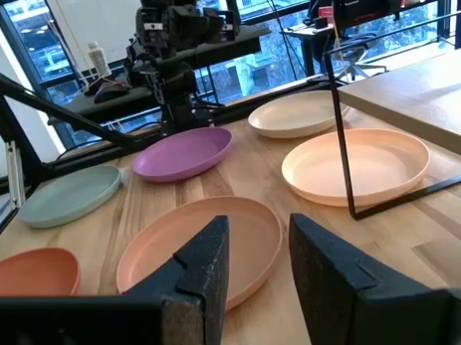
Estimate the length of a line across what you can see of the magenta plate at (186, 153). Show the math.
Real size ~ 18.7 cm
Edges: (135, 171), (231, 139)
Size in pixels = sqrt((231 - 135)**2 + (171 - 139)**2) = 101 px
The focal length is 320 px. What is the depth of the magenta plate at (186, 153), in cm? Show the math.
Depth = focal length * real size / size in pixels = 320 * 18.7 / 101 = 59.2 cm
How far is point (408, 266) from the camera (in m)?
0.286
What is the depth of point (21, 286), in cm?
39.0
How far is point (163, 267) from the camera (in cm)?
6.7
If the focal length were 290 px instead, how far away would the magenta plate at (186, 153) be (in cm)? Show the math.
Depth = focal length * real size / size in pixels = 290 * 18.7 / 101 = 53.7 cm
